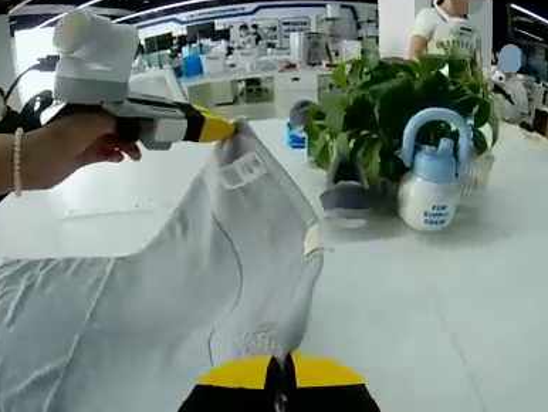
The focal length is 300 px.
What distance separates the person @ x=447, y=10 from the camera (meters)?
about 1.042 meters

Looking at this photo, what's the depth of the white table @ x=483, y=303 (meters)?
about 0.333 meters

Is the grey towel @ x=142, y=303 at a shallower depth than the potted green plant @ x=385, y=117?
yes

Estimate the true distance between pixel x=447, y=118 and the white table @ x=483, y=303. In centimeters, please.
about 28.0 centimeters

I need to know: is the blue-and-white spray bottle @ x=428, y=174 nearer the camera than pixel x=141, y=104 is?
no

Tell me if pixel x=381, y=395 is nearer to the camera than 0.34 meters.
yes

